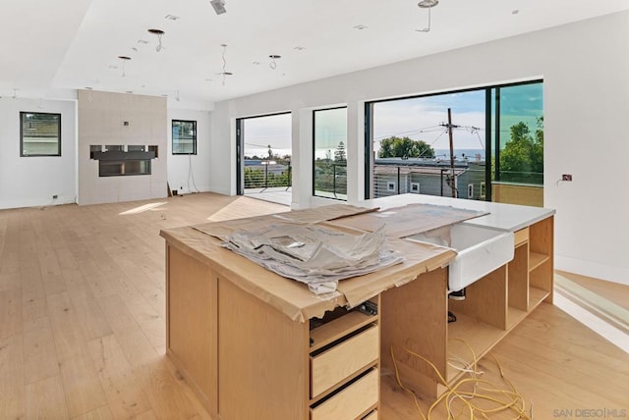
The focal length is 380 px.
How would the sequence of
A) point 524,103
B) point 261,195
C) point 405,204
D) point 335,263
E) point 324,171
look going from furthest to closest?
point 261,195
point 324,171
point 524,103
point 405,204
point 335,263

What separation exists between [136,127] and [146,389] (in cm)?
865

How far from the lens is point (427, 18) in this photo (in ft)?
13.0

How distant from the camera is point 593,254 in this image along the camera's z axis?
156 inches

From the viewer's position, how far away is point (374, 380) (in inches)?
57.9

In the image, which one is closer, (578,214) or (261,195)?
(578,214)

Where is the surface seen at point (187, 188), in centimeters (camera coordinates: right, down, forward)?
(-369, -61, 1098)

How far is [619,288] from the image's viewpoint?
142 inches

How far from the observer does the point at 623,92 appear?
12.1 feet

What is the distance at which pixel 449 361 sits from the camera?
2033 mm

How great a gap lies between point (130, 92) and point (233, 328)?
910cm

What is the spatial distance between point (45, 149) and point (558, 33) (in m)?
9.99

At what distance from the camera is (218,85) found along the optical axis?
26.2 feet

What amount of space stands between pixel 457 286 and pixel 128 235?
5.33 meters

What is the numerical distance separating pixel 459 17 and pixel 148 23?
3321 mm

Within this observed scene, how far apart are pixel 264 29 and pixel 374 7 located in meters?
1.36

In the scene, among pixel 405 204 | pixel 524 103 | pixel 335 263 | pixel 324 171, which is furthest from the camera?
pixel 324 171

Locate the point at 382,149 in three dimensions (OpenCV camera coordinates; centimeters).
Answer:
(120, -106, 665)

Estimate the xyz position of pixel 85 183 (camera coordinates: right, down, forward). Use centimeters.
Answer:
(-526, -60, 868)

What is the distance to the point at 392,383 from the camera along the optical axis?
2.05 metres

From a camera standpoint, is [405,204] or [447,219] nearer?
[447,219]

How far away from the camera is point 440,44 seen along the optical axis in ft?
16.0

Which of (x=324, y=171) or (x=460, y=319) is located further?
(x=324, y=171)
